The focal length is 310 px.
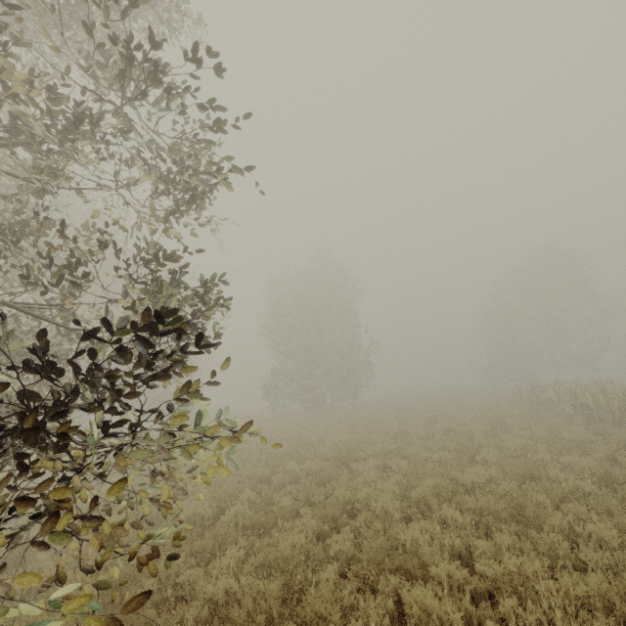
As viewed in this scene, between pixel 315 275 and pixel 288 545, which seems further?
pixel 315 275

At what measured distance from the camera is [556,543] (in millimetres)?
4918

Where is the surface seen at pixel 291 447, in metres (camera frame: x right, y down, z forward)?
(-1.00, 6.38, 14.84)

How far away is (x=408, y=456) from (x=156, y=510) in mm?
7885

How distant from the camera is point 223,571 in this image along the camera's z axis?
4.80 m

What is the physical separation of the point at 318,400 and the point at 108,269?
19688 mm

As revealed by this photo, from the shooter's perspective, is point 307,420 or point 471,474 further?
point 307,420

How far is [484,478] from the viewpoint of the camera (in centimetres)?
773

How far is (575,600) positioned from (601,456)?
7.38 m

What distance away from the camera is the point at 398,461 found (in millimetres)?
9883

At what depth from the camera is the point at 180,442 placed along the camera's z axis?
409cm

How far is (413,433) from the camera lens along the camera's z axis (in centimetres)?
1477

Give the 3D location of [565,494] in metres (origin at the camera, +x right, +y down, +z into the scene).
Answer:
(5.32, 3.82, 6.59)

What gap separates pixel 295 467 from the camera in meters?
10.8

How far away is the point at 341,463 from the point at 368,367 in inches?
1019

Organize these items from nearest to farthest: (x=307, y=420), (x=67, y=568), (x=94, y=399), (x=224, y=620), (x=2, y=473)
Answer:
(x=94, y=399) → (x=224, y=620) → (x=67, y=568) → (x=2, y=473) → (x=307, y=420)

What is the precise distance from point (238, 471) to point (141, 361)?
9.89 meters

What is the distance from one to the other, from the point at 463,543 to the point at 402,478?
319cm

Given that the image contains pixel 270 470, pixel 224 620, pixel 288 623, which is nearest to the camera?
pixel 288 623

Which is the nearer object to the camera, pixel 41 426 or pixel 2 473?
pixel 41 426

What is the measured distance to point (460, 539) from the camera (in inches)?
215
